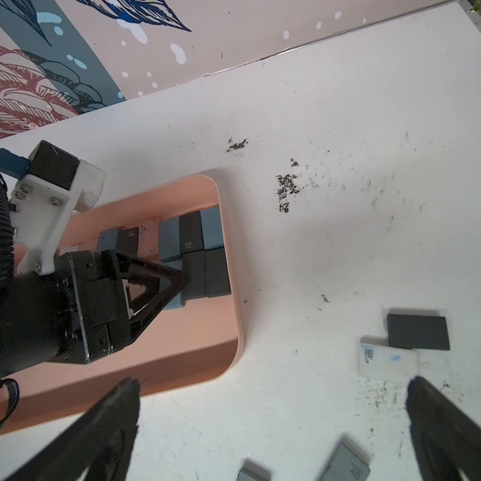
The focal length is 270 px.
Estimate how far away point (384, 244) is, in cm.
26.6
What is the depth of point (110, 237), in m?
0.31
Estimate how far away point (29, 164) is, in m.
0.18
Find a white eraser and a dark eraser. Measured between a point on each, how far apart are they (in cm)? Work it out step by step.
White eraser: at (386, 363), depth ≈ 22.0 cm
Dark eraser: at (413, 331), depth ≈ 22.5 cm
Offset across the image ≈ 3.3 cm
Depth offset = 22.5 - 22.0 = 0.5 cm
Total distance = sqrt(offset across the image^2 + depth offset^2) = sqrt(3.3^2 + 0.5^2) = 3.3 cm
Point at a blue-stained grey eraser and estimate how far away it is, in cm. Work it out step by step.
Location: (209, 216)
Opposite edges: (209, 208), (214, 248)
Span in pixels = sqrt((214 - 209)^2 + (248 - 208)^2) = 40 px
Actual span ≈ 4.4 cm
Depth = focal length * actual span / span in pixels = 270 * 4.4 / 40 = 29.7 cm
